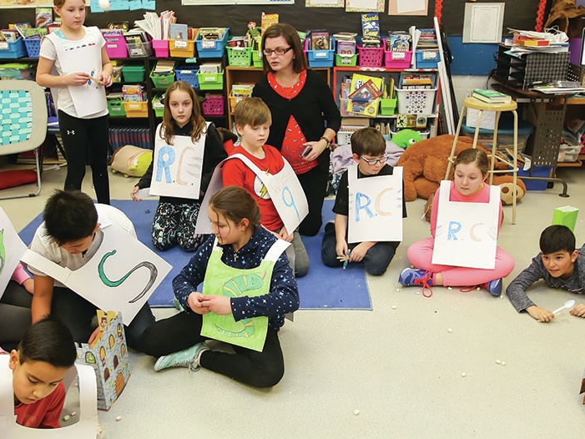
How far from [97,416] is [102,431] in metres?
0.13

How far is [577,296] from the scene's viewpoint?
3.13 m

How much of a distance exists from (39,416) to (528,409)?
181cm

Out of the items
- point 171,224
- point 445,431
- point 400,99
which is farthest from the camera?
point 400,99

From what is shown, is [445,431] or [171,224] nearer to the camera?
[445,431]

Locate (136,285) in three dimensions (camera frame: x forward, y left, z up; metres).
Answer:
(2.60, 0.69, -0.29)

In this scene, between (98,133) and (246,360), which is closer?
(246,360)

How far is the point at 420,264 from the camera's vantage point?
3273 millimetres

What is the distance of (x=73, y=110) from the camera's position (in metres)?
3.61

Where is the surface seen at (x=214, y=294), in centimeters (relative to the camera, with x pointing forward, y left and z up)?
(238, 32, -30)

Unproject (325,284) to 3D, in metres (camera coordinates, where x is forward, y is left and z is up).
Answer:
(3.27, -0.18, -0.36)

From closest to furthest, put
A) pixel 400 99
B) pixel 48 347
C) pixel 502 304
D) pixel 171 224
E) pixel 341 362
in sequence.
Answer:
pixel 48 347, pixel 341 362, pixel 502 304, pixel 171 224, pixel 400 99

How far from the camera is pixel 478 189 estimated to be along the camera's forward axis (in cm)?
320

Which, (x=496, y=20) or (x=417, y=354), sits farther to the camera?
(x=496, y=20)

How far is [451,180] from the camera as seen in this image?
13.4 ft

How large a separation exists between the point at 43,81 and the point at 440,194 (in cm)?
247

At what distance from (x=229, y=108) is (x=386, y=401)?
3405 mm

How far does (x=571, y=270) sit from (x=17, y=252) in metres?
2.80

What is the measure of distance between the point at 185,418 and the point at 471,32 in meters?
4.11

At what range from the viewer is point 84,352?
2185 mm

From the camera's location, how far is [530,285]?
3.10 m

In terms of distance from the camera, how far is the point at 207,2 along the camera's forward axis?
201 inches

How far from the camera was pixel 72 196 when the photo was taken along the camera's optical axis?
86.7 inches
